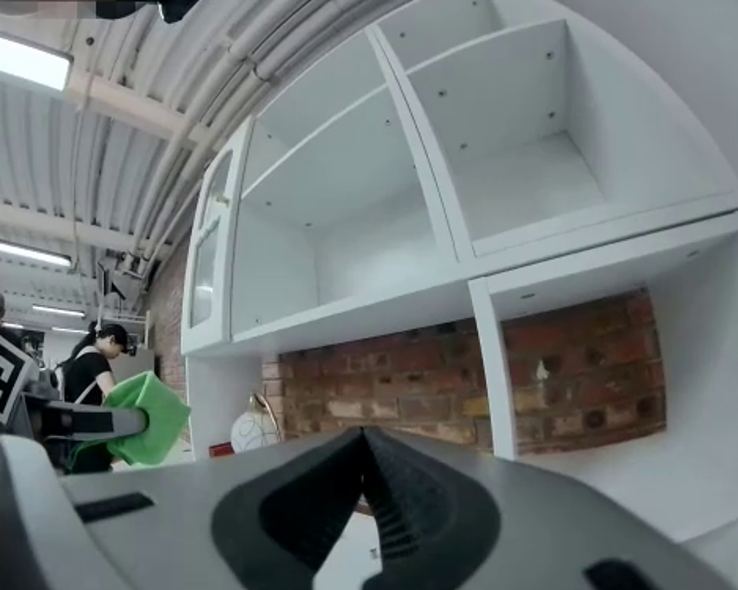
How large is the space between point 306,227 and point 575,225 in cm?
60.9

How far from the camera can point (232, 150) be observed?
0.598 meters

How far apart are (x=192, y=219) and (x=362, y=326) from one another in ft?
8.082

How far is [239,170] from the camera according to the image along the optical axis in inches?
20.07

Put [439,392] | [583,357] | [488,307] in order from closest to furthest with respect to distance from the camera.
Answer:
1. [488,307]
2. [583,357]
3. [439,392]

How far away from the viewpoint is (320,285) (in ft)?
2.114

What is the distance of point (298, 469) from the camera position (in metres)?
0.063

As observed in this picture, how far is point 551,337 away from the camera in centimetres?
37.9

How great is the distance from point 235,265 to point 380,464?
1.563ft

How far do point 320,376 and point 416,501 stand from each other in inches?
25.89

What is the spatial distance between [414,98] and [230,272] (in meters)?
0.435

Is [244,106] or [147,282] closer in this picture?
[244,106]

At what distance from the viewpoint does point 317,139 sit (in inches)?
15.05

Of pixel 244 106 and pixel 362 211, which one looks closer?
pixel 362 211

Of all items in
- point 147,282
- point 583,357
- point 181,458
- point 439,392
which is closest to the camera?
point 583,357

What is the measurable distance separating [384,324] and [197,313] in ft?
1.535

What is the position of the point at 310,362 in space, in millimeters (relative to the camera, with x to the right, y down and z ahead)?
(-181, 210, 708)

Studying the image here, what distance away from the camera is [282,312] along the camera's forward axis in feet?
1.715

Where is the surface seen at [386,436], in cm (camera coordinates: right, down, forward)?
(0.8, 6.0, 9.1)

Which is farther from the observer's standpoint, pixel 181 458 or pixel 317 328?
pixel 181 458

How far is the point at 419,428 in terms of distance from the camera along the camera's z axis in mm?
486

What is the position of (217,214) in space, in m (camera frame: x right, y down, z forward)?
(-0.371, -0.203, 0.516)

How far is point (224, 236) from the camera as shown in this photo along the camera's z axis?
45.6cm
